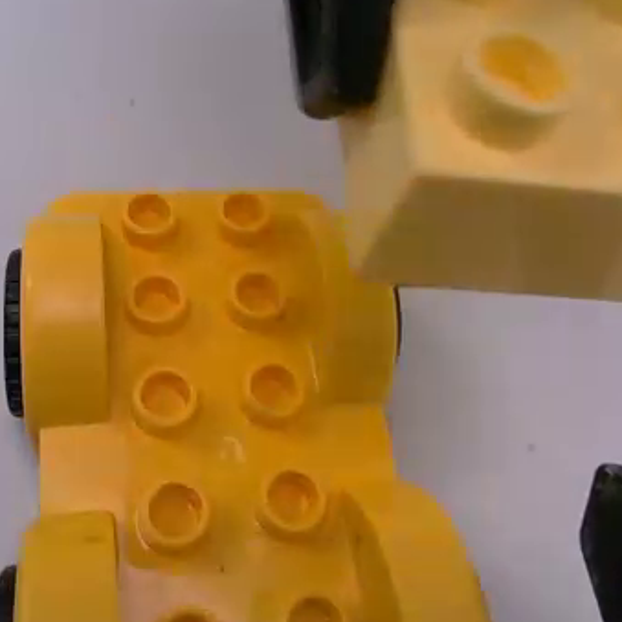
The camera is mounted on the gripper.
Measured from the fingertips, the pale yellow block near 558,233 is 0.055 m away.
